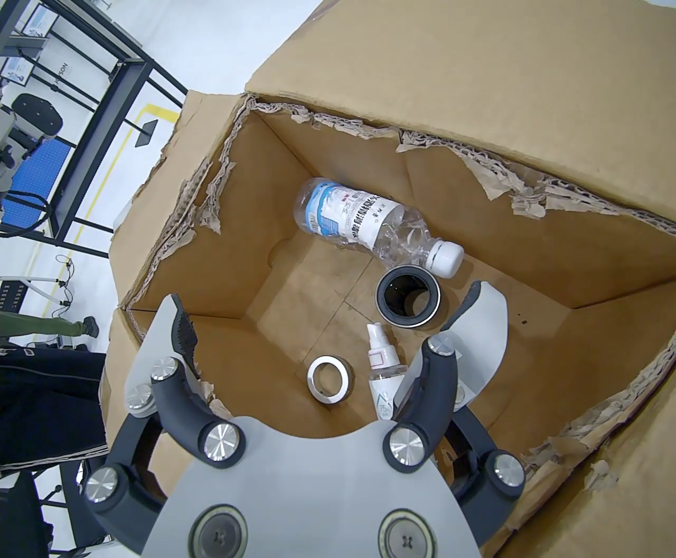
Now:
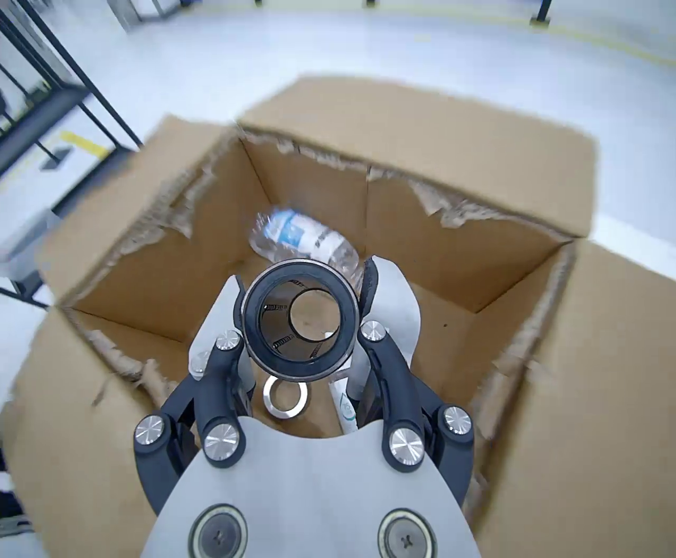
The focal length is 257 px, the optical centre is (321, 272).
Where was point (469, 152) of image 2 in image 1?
[564, 91]
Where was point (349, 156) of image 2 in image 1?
[373, 120]
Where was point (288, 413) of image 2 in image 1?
[330, 399]
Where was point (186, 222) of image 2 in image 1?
[213, 218]
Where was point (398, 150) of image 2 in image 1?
[443, 100]
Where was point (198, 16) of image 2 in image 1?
out of view
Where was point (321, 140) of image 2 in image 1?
[336, 101]
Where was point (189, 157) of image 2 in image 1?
[205, 144]
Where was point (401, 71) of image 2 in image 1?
out of view
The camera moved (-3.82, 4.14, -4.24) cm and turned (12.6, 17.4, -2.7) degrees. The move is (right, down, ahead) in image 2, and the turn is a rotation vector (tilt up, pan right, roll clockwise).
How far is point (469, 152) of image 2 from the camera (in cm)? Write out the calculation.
In image 1: (564, 91)
Lens distortion: too large to triangulate
Depth ≈ 18.5 cm
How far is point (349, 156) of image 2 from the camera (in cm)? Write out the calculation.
In image 1: (373, 120)
Lens distortion: small
Without the rotation = (373, 120) rotated by (-12.6, -17.4, 2.7) degrees = (298, 191)
Disparity in x = 298 - 349 = -51 px
Pixels from centre = 298 - 321 = -23 px
Depth = (focal length * move right - pixels from centre * move ahead) / disparity = (257 * (-3.82) - (-23) * (-4.24)) / (-51) = (-981.74 - 97.52) / (-51) = -1079.26 / (-51) = 21.2 cm
